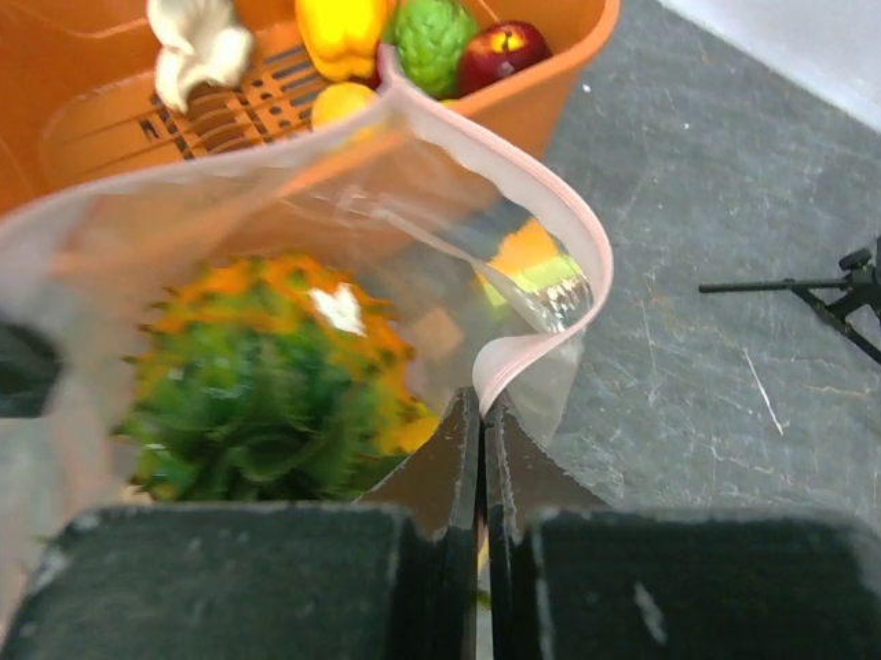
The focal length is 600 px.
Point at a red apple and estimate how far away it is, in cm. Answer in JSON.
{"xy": [507, 47], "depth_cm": 40.3}
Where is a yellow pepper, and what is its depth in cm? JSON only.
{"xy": [340, 65], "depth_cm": 45.7}
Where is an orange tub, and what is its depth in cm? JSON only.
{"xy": [40, 117], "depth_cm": 42.8}
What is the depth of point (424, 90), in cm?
45.7
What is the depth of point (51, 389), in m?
0.124
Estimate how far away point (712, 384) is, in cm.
44.9
